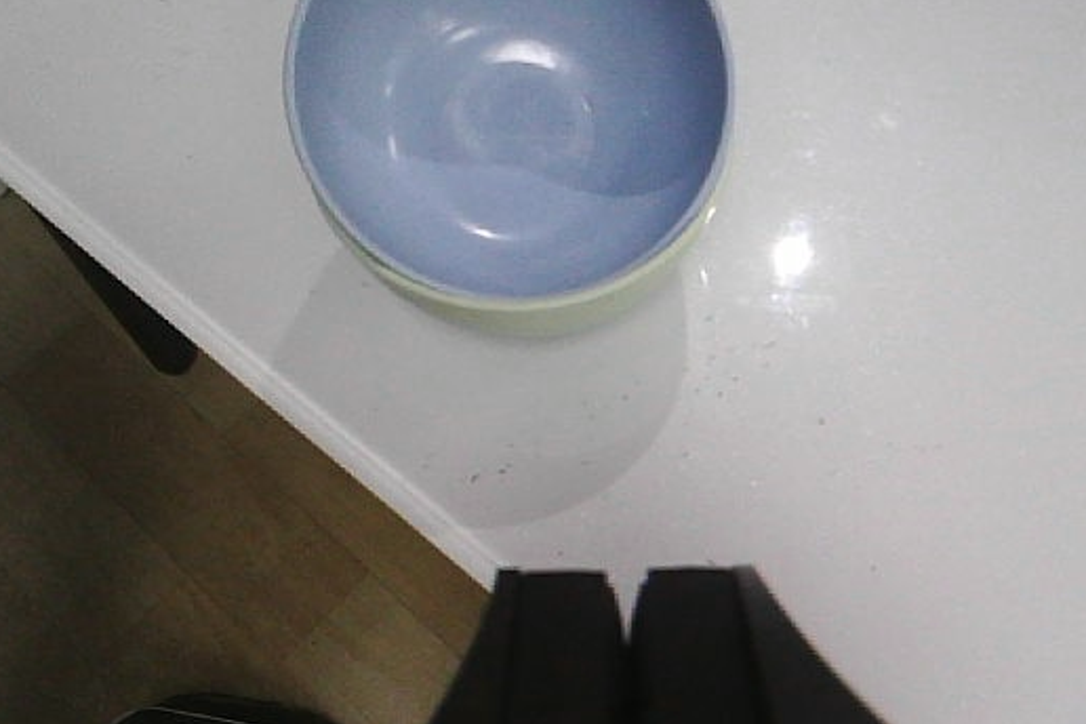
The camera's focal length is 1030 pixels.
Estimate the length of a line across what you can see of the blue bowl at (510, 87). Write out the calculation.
True size ≈ 13.2 cm
Edge pixels: (287, 97), (729, 97)
Size in the image = 729 - 287 = 442 px
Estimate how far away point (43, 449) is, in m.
1.14
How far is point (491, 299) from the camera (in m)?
0.30
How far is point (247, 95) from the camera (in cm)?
40.7
